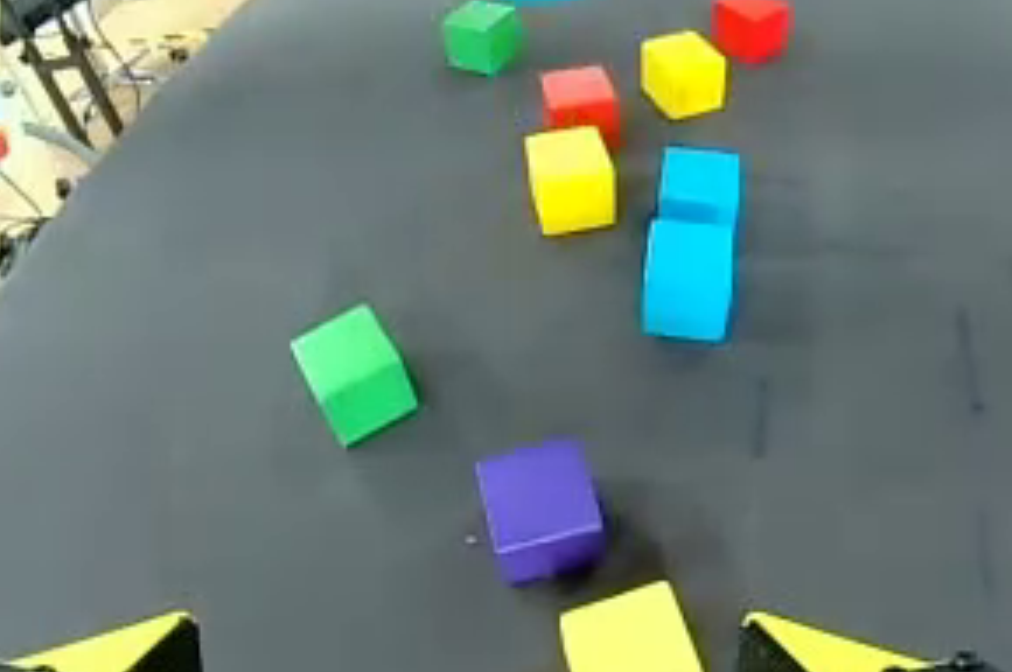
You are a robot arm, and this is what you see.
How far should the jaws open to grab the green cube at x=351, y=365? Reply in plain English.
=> The physical width of the green cube at x=351, y=365 comes out to 2.9 cm.
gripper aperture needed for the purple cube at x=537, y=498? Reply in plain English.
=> In reality, the purple cube at x=537, y=498 is 3.0 cm wide.
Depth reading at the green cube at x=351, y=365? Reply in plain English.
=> The photo places the green cube at x=351, y=365 at a depth of 23.6 cm.
